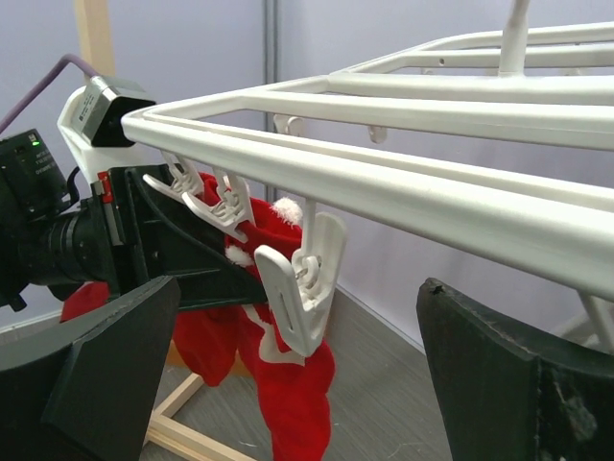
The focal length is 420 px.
The distance from the camera to pixel [175, 430] is 513mm.
Looking through the camera, pixel [83, 408] is about 85mm away.
Measured from the camera, the farther of pixel [583, 160] and pixel [161, 137] is pixel [583, 160].
The distance from the camera to pixel [166, 230] is 272mm.
Pixel [409, 263] appears at a camera distance of 722mm.
